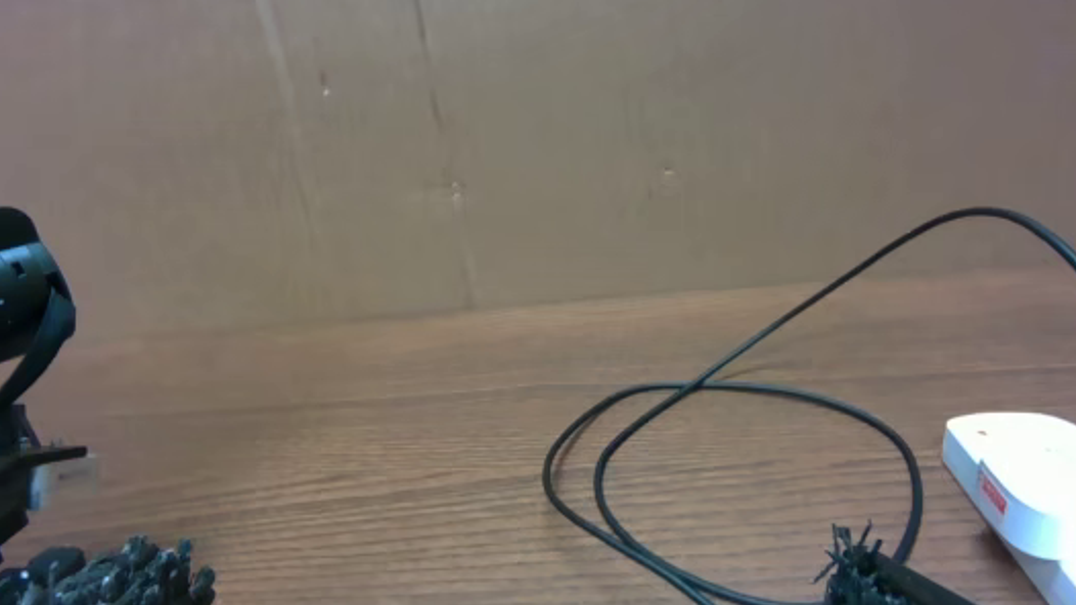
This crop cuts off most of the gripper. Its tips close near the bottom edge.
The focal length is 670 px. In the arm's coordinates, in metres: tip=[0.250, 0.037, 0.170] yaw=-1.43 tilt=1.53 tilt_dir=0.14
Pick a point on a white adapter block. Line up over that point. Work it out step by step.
White adapter block: pixel (1074, 509)
Spot straight below the gripper: below the picture
Gap right in the picture: about 0.201 m
Gap up in the picture: about 0.130 m
Picture right, in the arm's axes = (cos(yaw), sin(yaw)) = (cos(-1.43), sin(-1.43)) = (0.140, -0.990)
Picture up, in the arm's axes = (-sin(yaw), cos(yaw)) = (0.990, 0.140)
Move = gap right * picture right + gap up * picture up = 0.201 * (0.140, -0.990) + 0.130 * (0.990, 0.140) = (0.157, -0.181) m
Target = tip + move = (0.250, 0.037) + (0.157, -0.181) = (0.407, -0.144) m
Length of the move = sqrt(0.157^2 + (-0.181)^2) = 0.240 m
Already lined up (within 0.02 m)? 0.240 >= 0.02, so no
